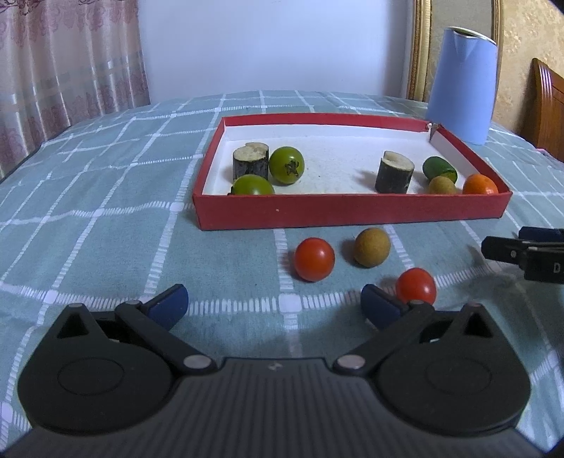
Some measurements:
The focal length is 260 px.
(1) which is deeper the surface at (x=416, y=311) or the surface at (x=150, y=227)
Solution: The surface at (x=150, y=227)
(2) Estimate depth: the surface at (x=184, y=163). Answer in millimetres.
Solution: 294 millimetres
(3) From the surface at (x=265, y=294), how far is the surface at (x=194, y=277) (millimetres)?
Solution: 49 millimetres
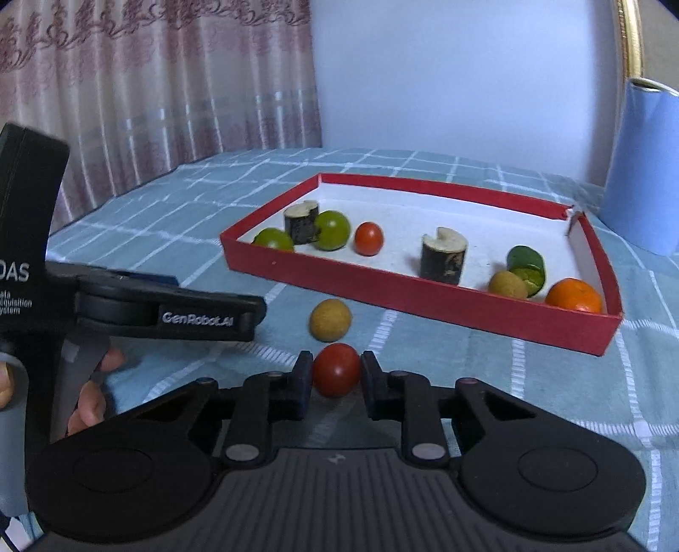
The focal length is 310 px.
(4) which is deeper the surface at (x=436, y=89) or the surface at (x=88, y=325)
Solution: The surface at (x=436, y=89)
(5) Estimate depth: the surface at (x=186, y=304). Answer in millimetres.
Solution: 125 millimetres
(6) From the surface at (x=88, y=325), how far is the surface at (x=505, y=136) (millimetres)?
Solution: 1140 millimetres
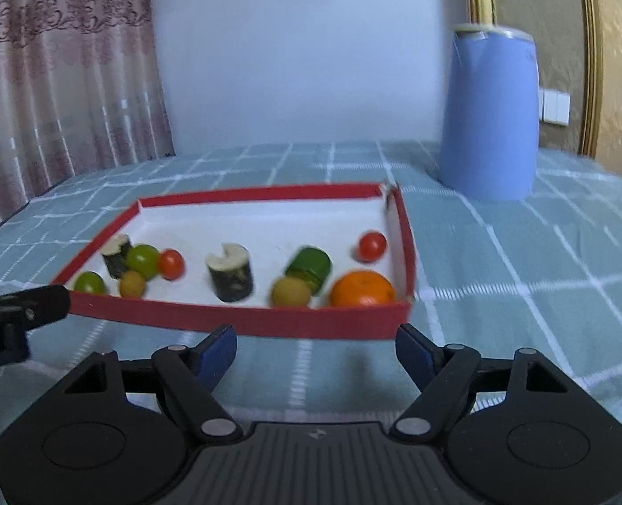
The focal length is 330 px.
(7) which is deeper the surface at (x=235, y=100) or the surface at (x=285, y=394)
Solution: The surface at (x=235, y=100)
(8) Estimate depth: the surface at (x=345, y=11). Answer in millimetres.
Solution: 848 millimetres
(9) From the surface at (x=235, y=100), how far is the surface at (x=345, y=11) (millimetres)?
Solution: 529 millimetres
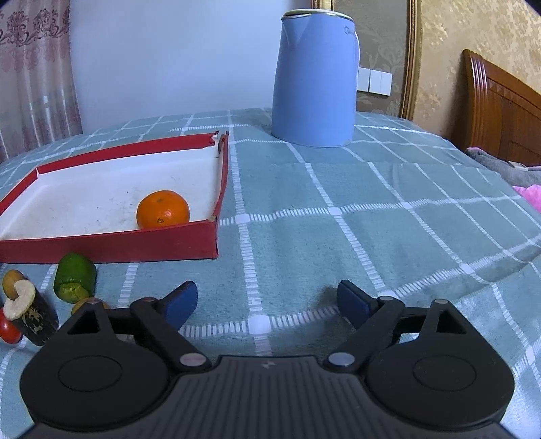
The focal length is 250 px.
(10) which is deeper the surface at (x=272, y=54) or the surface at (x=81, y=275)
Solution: The surface at (x=272, y=54)
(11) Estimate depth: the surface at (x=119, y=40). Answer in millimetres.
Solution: 787 millimetres
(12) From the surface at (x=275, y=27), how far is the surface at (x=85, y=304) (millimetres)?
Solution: 1055 millimetres
